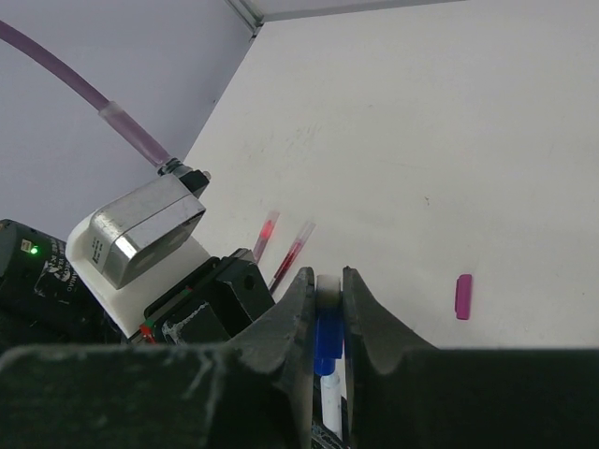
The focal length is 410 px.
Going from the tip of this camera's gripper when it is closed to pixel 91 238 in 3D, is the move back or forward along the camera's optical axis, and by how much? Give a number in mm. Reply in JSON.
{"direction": "forward", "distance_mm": 23}

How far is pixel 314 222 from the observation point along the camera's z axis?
1.683 ft

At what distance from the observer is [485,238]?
37.7 centimetres

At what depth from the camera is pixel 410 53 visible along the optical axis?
21.23 inches

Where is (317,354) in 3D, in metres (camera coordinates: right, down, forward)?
(0.006, 0.043, 0.132)

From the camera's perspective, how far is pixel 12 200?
26.52 inches

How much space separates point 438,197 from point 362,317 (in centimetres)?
36.1

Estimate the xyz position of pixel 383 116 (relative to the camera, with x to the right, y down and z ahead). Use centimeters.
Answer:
(11.0, -14.1, 52.0)

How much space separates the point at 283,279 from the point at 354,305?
1.332 ft

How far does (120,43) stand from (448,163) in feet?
1.969

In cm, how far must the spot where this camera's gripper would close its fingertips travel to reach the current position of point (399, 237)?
30.1

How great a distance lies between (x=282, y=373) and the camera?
0.056m

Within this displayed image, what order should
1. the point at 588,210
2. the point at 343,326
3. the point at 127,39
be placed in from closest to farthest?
the point at 343,326
the point at 588,210
the point at 127,39

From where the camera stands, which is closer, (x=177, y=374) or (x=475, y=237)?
(x=177, y=374)

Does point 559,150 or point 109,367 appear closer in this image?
point 109,367

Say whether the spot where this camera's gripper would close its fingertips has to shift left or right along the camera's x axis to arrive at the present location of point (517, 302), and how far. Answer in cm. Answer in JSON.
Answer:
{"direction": "right", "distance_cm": 17.9}

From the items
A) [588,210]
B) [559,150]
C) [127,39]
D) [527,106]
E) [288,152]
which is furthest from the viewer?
[127,39]

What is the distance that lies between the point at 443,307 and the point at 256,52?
60.6 cm

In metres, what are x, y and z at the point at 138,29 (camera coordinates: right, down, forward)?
(-0.279, -0.341, 0.732)

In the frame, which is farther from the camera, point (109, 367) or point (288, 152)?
point (288, 152)

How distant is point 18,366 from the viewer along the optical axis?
0.117 feet

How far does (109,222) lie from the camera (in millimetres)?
163

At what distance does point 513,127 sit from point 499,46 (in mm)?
123

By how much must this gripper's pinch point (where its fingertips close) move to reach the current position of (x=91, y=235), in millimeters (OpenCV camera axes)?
(-96, -15, 22)

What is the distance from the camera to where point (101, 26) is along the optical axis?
692mm

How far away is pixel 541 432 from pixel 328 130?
0.561m

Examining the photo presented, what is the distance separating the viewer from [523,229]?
359 millimetres
